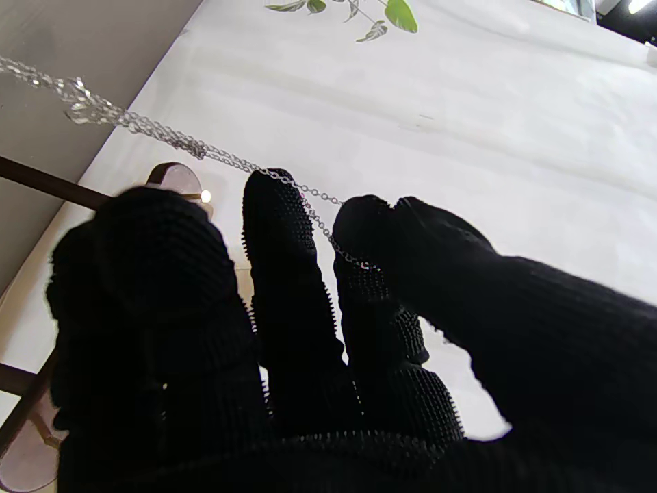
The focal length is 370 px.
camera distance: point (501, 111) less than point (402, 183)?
no
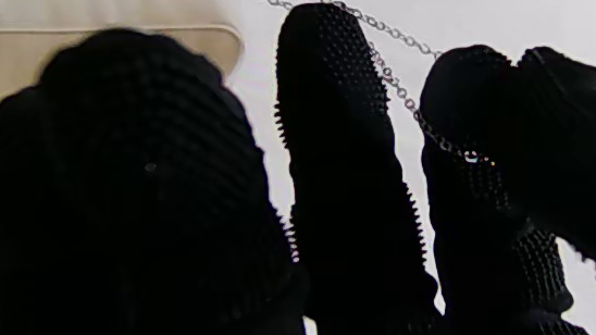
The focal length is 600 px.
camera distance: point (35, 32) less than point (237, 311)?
no
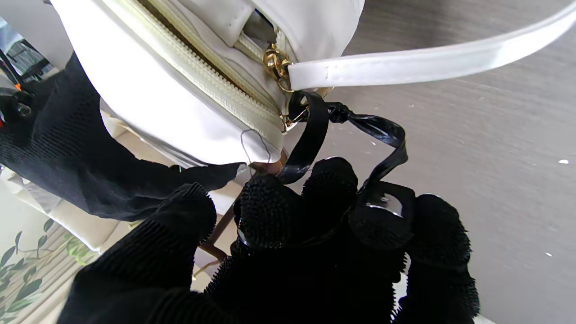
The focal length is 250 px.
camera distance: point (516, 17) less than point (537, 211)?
yes
